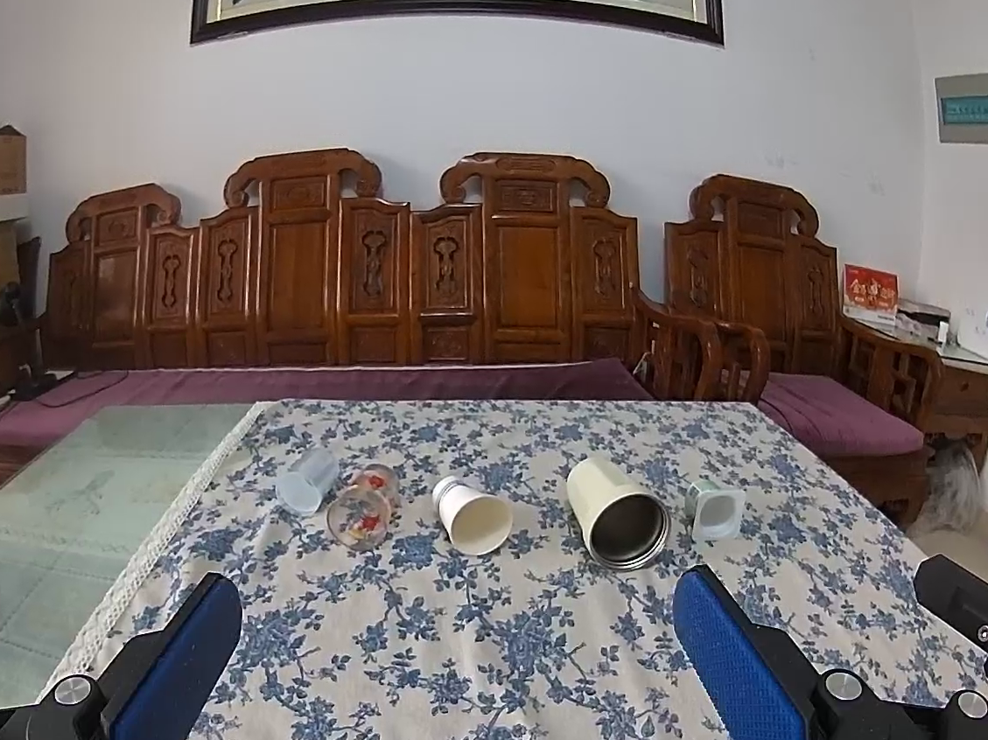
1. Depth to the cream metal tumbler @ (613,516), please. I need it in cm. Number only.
55.5
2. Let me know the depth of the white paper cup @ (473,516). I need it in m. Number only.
0.560
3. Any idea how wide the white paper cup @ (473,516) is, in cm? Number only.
9.0
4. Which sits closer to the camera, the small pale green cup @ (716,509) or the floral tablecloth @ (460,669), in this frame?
floral tablecloth
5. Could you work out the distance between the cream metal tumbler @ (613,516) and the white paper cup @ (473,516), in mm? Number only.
151
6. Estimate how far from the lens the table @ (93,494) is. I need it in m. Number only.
0.659
